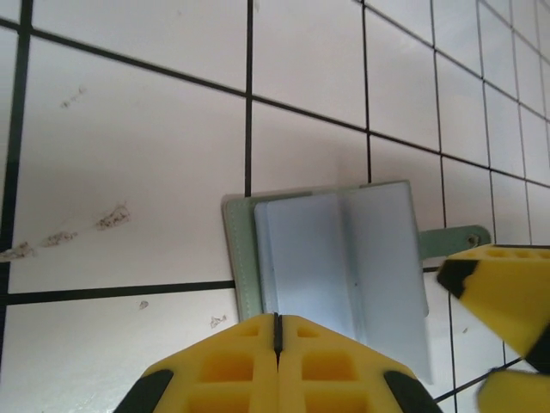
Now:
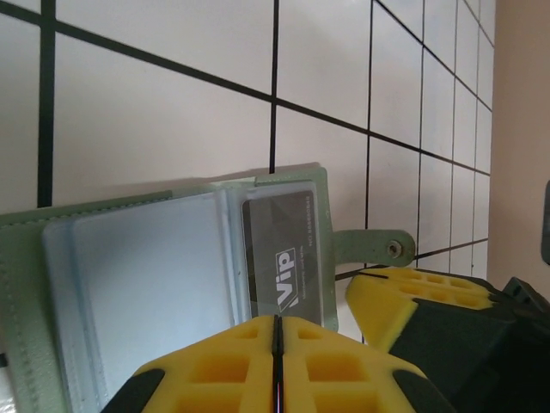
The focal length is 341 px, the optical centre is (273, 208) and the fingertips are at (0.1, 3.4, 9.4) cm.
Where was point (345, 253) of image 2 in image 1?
[429, 249]
